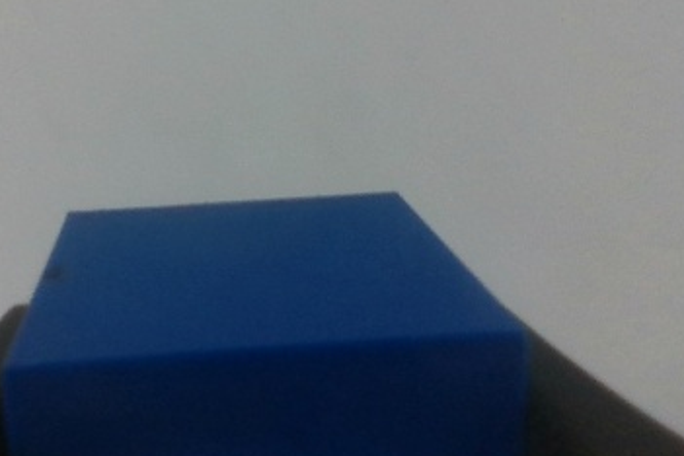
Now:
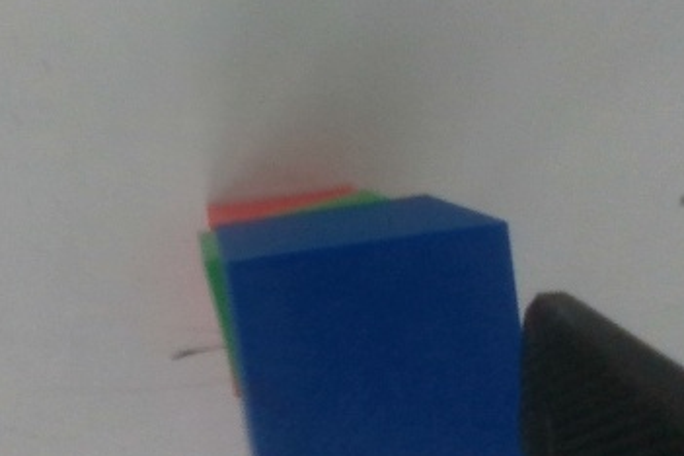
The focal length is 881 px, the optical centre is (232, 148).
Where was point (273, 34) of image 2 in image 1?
out of view
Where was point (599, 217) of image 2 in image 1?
out of view
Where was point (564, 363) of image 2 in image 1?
on the gripper
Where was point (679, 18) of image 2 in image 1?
out of view
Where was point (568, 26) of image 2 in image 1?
out of view
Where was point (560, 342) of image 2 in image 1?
on the gripper
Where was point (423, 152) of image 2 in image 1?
out of view
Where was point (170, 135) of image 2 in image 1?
out of view
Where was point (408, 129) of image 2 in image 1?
out of view
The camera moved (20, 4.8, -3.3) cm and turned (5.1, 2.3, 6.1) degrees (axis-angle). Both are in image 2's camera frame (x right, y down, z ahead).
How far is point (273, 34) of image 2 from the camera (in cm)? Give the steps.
Match in image 1: out of view, so can't triangulate
Depth by eye ≈ 28.6 cm
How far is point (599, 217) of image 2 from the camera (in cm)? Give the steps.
Match in image 1: out of view, so can't triangulate
Depth by eye ≈ 30.0 cm
